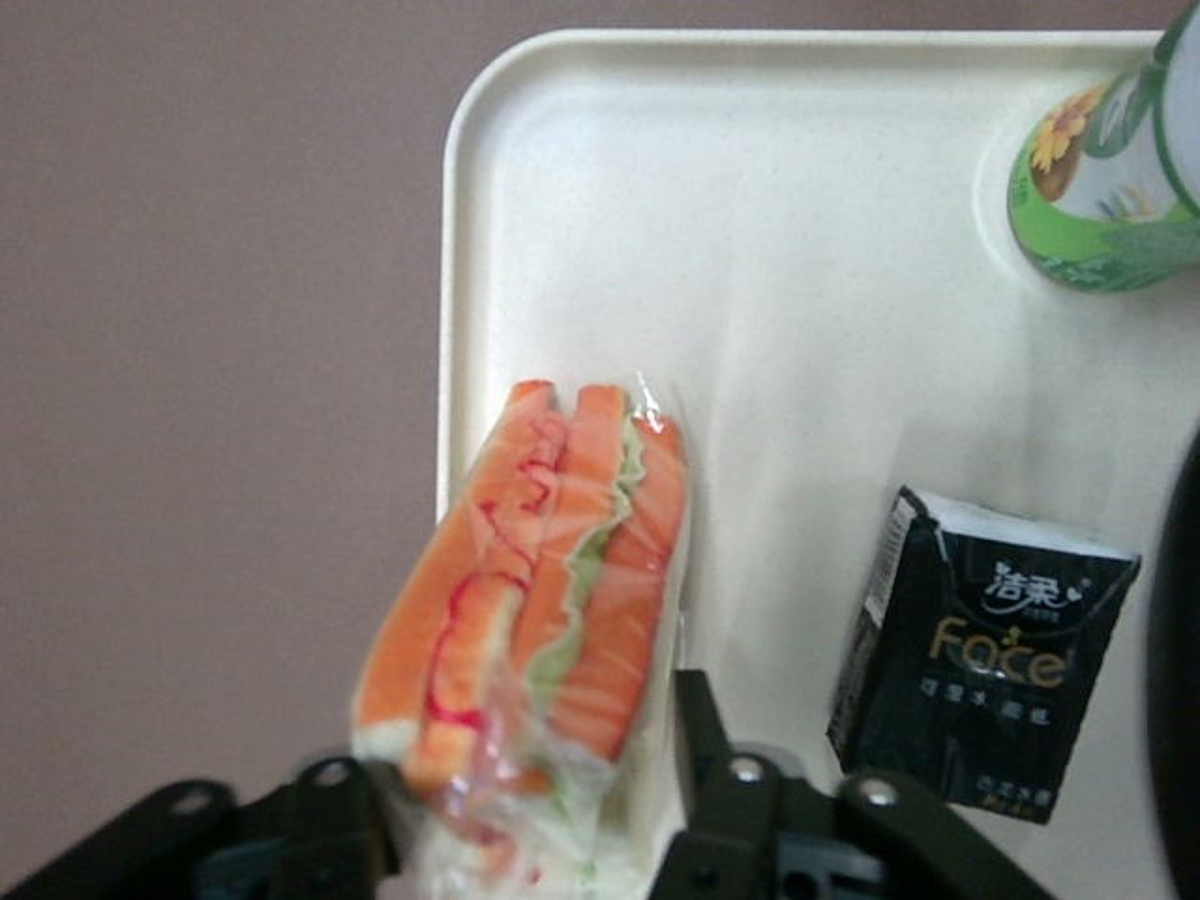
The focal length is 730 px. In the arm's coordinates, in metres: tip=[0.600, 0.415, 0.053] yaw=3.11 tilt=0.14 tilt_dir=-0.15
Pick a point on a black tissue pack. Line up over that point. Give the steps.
Black tissue pack: pixel (987, 647)
Going straight down, the gripper lands at: (562, 699)
Gap right in the picture ≈ 0.096 m
Gap up in the picture ≈ 0.003 m
Picture right, in the arm's axes = (cos(yaw), sin(yaw)) = (cos(3.11), sin(3.11)) = (-1.000, 0.032)
Picture up, in the arm's axes = (-sin(yaw), cos(yaw)) = (-0.032, -1.000)
Move = gap right × picture right + gap up × picture up = 0.096 × (-1.000, 0.032) + 0.003 × (-0.032, -1.000) = (-0.096, 0.000) m
Goal = tip + move = (0.600, 0.415) + (-0.096, 0.000) = (0.504, 0.415) m
Distance to move = √((-0.096)² + 0.000²) = 0.096 m
Lined up before moving (within 0.02 m)? 0.096 ≥ 0.02, so no
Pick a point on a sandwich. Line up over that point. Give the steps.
Sandwich: pixel (542, 582)
Going straight down, the gripper lands at: (562, 699)
Gap right in the picture ≈ 0.000 m
Gap up in the picture ≈ 0.031 m
Picture right, in the arm's axes = (cos(yaw), sin(yaw)) = (cos(3.11), sin(3.11)) = (-1.000, 0.032)
Picture up, in the arm's axes = (-sin(yaw), cos(yaw)) = (-0.032, -1.000)
Move = gap right × picture right + gap up × picture up = 0.000 × (-1.000, 0.032) + 0.031 × (-0.032, -1.000) = (-0.001, -0.031) m
Goal = tip + move = (0.600, 0.415) + (-0.001, -0.031) = (0.599, 0.384) m
Distance to move = √((-0.001)² + (-0.031)²) = 0.031 m
Lined up before moving (within 0.02 m)? 0.031 ≥ 0.02, so no
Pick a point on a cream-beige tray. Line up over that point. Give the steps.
Cream-beige tray: pixel (790, 284)
Going straight down, the gripper lands at: (562, 699)
Gap right in the picture ≈ 0.052 m
Gap up in the picture ≈ 0.092 m
Picture right, in the arm's axes = (cos(yaw), sin(yaw)) = (cos(3.11), sin(3.11)) = (-1.000, 0.032)
Picture up, in the arm's axes = (-sin(yaw), cos(yaw)) = (-0.032, -1.000)
Move = gap right × picture right + gap up × picture up = 0.052 × (-1.000, 0.032) + 0.092 × (-0.032, -1.000) = (-0.055, -0.090) m
Goal = tip + move = (0.600, 0.415) + (-0.055, -0.090) = (0.545, 0.325) m
Distance to move = √((-0.055)² + (-0.090)²) = 0.105 m
Lined up before moving (within 0.02 m)? 0.105 ≥ 0.02, so no
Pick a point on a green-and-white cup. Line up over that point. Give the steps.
Green-and-white cup: pixel (1107, 179)
Going straight down, the gripper lands at: (562, 699)
Gap right in the picture ≈ 0.110 m
Gap up in the picture ≈ 0.107 m
Picture right, in the arm's axes = (cos(yaw), sin(yaw)) = (cos(3.11), sin(3.11)) = (-1.000, 0.032)
Picture up, in the arm's axes = (-sin(yaw), cos(yaw)) = (-0.032, -1.000)
Move = gap right × picture right + gap up × picture up = 0.110 × (-1.000, 0.032) + 0.107 × (-0.032, -1.000) = (-0.113, -0.103) m
Goal = tip + move = (0.600, 0.415) + (-0.113, -0.103) = (0.487, 0.312) m
Distance to move = √((-0.113)² + (-0.103)²) = 0.153 m
Lined up before moving (within 0.02 m)? 0.153 ≥ 0.02, so no
